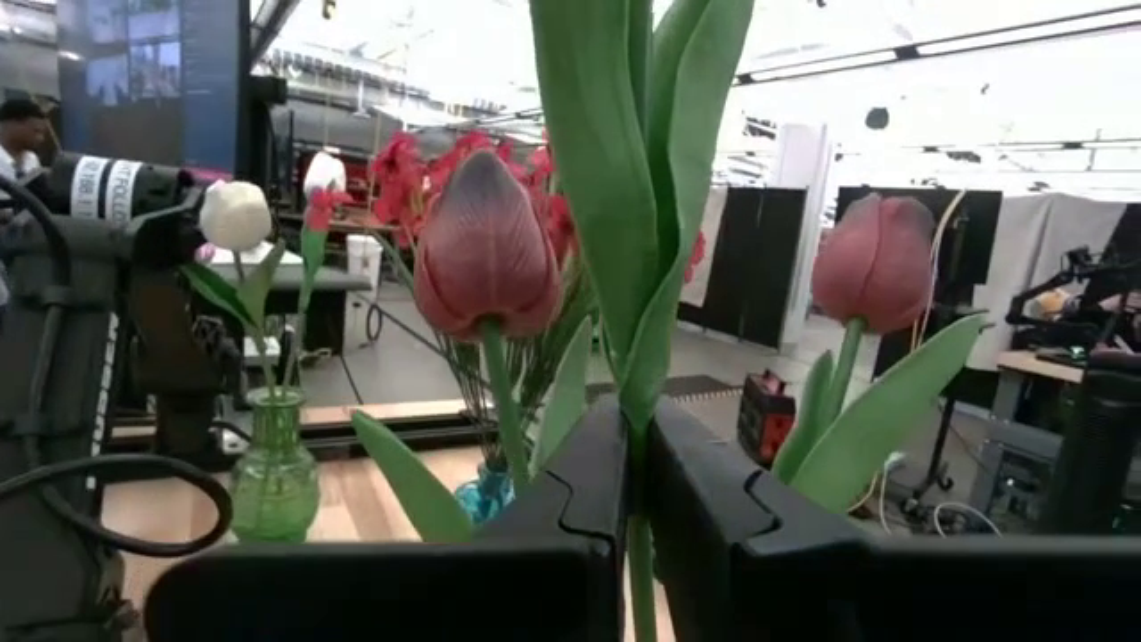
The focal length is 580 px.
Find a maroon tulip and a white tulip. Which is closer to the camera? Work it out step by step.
Maroon tulip: pixel (489, 277), depth ≈ 12.4 cm
White tulip: pixel (236, 222), depth ≈ 34.4 cm
Comparison: 12.4 < 34.4
Answer: maroon tulip
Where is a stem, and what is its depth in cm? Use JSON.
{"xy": [492, 337], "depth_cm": 13.3}
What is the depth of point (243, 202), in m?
0.343
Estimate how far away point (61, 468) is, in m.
0.257
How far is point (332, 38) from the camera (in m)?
4.699
